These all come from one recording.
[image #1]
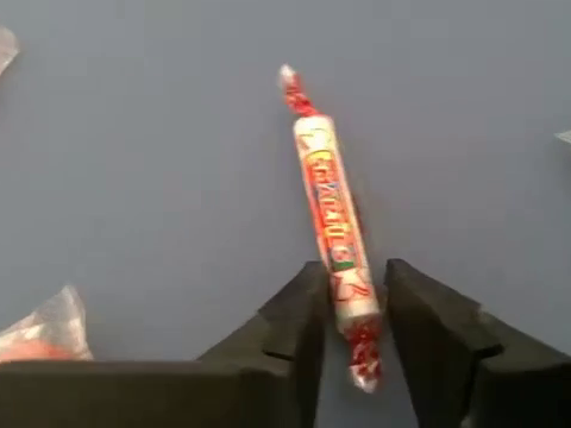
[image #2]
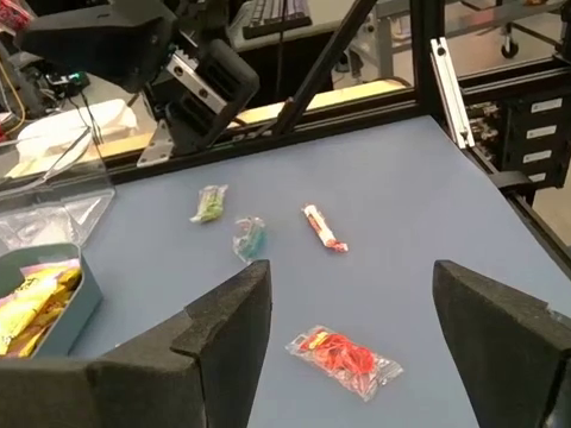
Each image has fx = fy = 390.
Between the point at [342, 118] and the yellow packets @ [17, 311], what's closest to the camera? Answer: yellow packets @ [17, 311]
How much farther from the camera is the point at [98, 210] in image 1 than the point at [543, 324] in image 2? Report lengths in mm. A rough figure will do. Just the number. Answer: 60
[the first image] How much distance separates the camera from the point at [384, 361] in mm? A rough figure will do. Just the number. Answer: 98
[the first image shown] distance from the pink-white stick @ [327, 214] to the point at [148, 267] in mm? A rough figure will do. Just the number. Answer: 54
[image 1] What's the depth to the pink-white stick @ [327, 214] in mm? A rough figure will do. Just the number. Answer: 104
